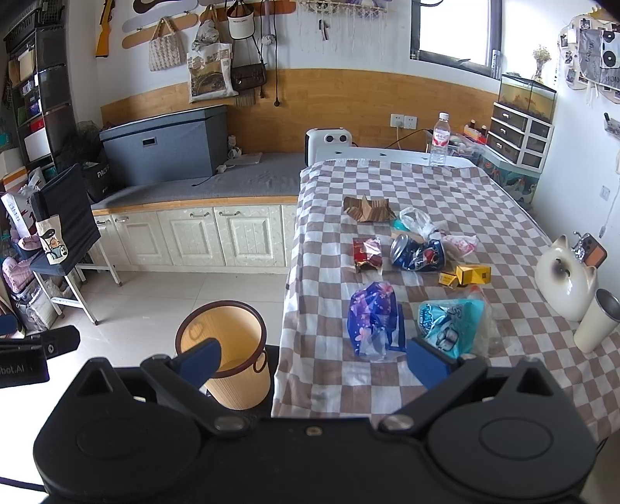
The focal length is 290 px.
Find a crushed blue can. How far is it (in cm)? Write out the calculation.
Pixel: (407, 254)
Edges: (390, 249), (445, 259)
Apparent span = √((445 − 390)² + (259 − 249)²) = 56 px
Real span ≈ 10.3 cm
Depth = focal length × real span ÷ apparent span = 290 × 10.3 ÷ 56 = 53.3 cm
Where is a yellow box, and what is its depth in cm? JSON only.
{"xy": [468, 273], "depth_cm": 40.2}
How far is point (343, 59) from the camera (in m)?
1.33
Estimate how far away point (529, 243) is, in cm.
60.0
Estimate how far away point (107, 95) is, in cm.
134.5
